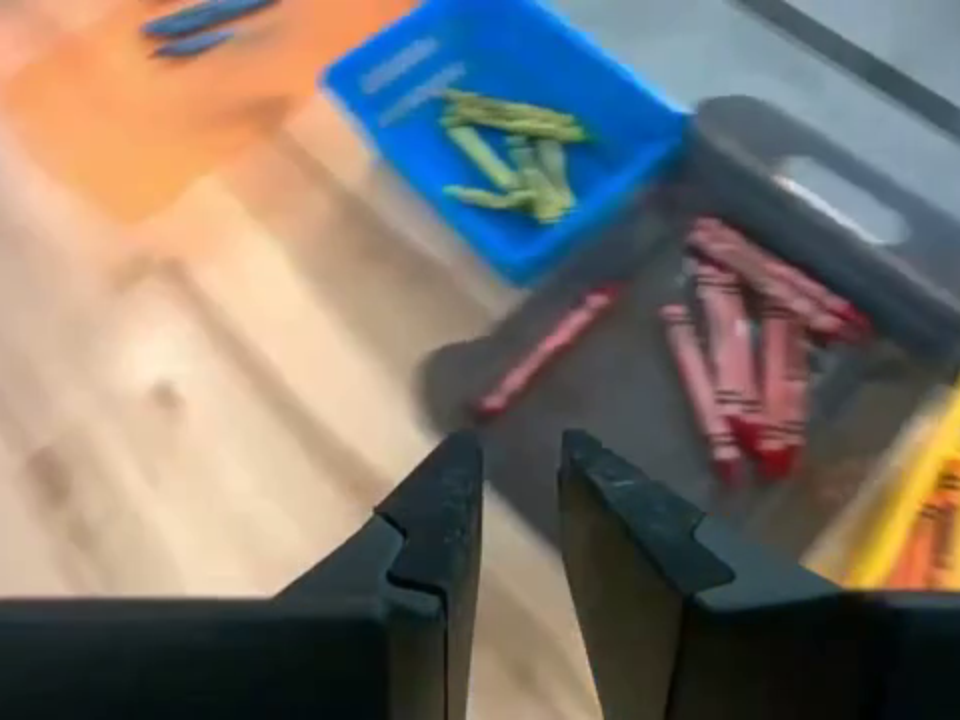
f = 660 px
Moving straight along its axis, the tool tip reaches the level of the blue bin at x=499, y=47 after 31.1 cm.
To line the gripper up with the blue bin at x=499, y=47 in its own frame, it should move 0.5 cm right and 9.0 cm up.
